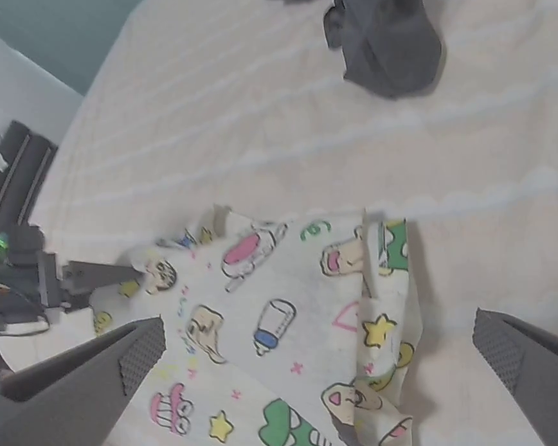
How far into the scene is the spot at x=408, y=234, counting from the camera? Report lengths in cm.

22.9 cm or so.

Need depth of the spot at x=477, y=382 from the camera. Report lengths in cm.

Maybe 17.4 cm.

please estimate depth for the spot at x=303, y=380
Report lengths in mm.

The depth is 187 mm.

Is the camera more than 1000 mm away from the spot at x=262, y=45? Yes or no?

no

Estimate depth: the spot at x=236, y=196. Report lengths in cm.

35.7 cm.

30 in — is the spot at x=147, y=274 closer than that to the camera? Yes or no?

yes

